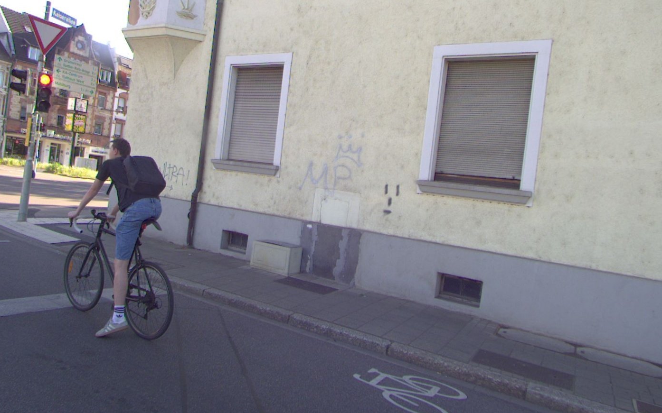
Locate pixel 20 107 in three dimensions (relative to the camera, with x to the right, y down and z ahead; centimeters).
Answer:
(-3696, -1137, 5362)

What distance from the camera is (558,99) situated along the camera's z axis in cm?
610

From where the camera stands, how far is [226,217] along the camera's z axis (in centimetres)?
853

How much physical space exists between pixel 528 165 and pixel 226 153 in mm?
5236

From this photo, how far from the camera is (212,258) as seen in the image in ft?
26.7

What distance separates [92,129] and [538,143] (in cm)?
6666

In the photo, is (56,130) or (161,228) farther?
(56,130)

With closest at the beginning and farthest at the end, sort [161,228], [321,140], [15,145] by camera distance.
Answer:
[161,228], [321,140], [15,145]

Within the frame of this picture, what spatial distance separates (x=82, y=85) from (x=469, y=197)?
9009 mm

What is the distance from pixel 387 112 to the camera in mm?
7169

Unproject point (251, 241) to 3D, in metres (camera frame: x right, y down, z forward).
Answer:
(-1.40, 0.59, 8.24)

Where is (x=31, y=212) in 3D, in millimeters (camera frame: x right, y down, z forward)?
(-7567, 151, 11468)

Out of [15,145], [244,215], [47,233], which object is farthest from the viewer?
[15,145]

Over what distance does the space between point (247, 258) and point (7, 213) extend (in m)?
6.73

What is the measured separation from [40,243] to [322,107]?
5462 millimetres

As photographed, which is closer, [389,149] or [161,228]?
[161,228]

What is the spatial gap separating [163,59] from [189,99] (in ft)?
3.56

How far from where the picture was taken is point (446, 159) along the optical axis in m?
6.90

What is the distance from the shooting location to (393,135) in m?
7.12

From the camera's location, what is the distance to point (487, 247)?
21.2 ft

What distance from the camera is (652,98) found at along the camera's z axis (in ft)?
18.6

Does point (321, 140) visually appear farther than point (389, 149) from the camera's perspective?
Yes

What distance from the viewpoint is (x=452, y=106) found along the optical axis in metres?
6.88
